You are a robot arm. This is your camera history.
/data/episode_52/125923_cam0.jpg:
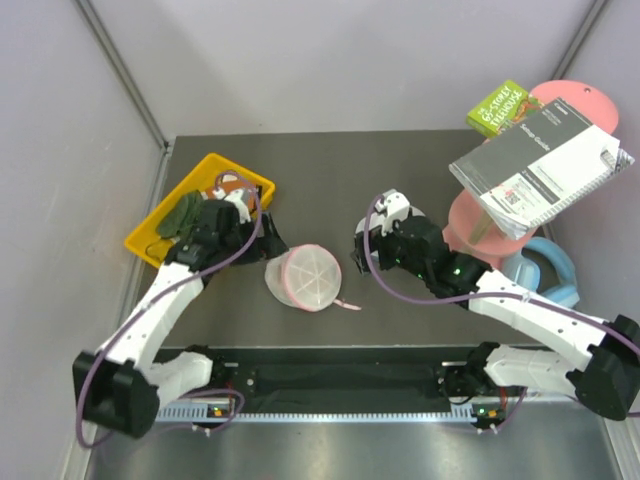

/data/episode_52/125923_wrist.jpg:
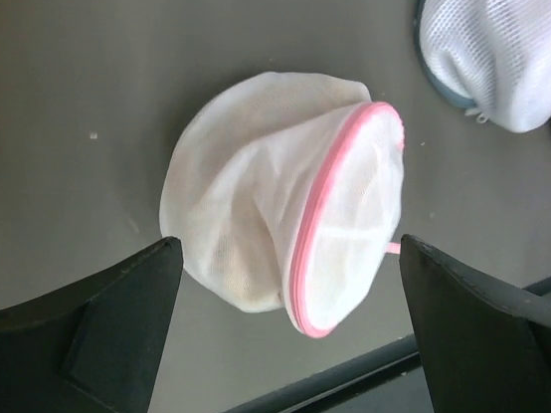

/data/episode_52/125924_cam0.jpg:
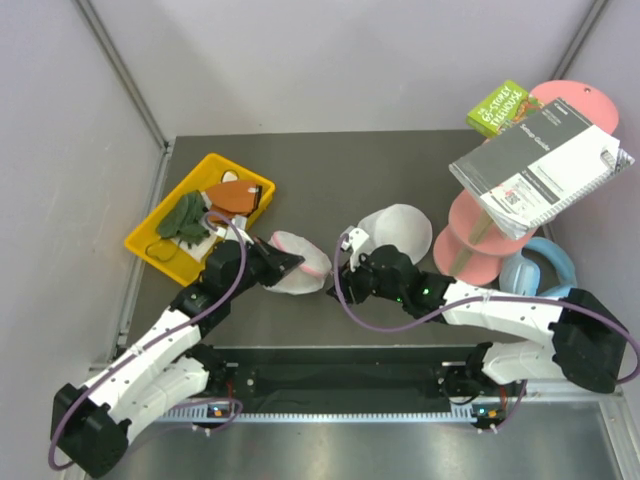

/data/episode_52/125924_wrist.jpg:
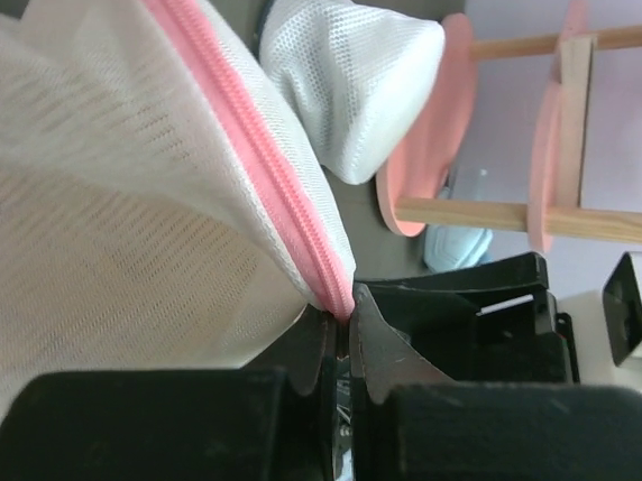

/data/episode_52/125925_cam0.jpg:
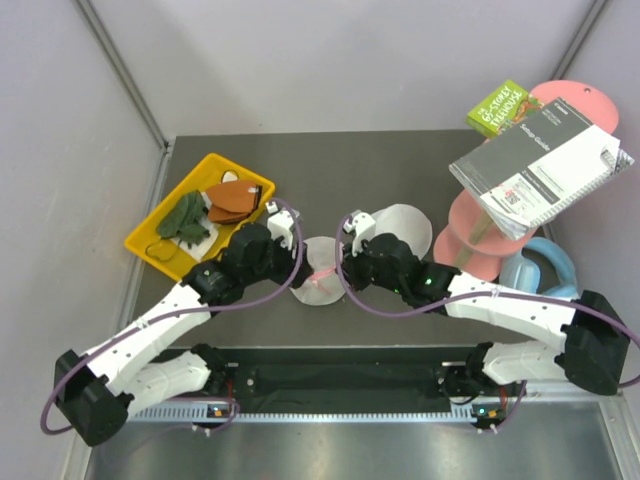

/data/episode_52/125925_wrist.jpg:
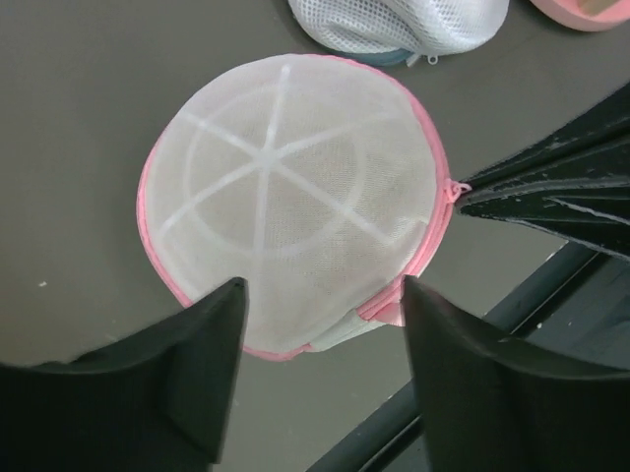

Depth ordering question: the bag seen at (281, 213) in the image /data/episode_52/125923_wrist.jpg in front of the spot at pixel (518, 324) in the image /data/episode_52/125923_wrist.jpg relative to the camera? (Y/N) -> N.
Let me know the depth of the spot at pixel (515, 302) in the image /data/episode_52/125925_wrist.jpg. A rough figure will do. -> Relative to the camera, the spot at pixel (515, 302) in the image /data/episode_52/125925_wrist.jpg sits at a depth of 14 in.
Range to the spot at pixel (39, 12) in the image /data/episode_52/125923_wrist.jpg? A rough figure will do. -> The z-distance from the camera to the spot at pixel (39, 12) in the image /data/episode_52/125923_wrist.jpg is 9 in.
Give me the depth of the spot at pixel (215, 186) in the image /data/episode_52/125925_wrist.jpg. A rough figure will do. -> Measured from the camera, the spot at pixel (215, 186) in the image /data/episode_52/125925_wrist.jpg is 7 in away.
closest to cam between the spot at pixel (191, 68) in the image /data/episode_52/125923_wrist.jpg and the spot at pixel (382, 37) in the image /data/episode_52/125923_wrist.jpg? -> Of the spot at pixel (191, 68) in the image /data/episode_52/125923_wrist.jpg and the spot at pixel (382, 37) in the image /data/episode_52/125923_wrist.jpg, nearest the camera position is the spot at pixel (191, 68) in the image /data/episode_52/125923_wrist.jpg.
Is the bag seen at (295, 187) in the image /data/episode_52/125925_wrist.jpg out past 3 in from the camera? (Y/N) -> Y.
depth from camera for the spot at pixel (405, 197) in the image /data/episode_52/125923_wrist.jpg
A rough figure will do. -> The depth of the spot at pixel (405, 197) in the image /data/episode_52/125923_wrist.jpg is 14 in.
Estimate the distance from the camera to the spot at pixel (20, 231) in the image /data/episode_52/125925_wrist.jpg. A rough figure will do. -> From the lens, the spot at pixel (20, 231) in the image /data/episode_52/125925_wrist.jpg is about 10 in away.
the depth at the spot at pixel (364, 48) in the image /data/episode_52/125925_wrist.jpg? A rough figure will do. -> The distance between the lens and the spot at pixel (364, 48) in the image /data/episode_52/125925_wrist.jpg is 12 in.
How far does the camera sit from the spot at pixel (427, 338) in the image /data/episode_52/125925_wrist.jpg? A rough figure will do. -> The scene depth at the spot at pixel (427, 338) in the image /data/episode_52/125925_wrist.jpg is 4 in.
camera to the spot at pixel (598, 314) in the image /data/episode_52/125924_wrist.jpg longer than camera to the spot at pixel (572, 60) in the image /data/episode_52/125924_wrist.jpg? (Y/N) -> N.
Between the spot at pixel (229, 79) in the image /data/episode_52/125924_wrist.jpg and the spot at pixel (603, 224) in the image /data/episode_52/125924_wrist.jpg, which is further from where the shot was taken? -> Of the two, the spot at pixel (603, 224) in the image /data/episode_52/125924_wrist.jpg and the spot at pixel (229, 79) in the image /data/episode_52/125924_wrist.jpg, the farther is the spot at pixel (603, 224) in the image /data/episode_52/125924_wrist.jpg.
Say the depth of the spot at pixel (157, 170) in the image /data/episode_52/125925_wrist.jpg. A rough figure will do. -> The scene depth at the spot at pixel (157, 170) in the image /data/episode_52/125925_wrist.jpg is 8 in.
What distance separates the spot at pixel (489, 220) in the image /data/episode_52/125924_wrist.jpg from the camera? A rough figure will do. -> The spot at pixel (489, 220) in the image /data/episode_52/125924_wrist.jpg is at a depth of 18 in.
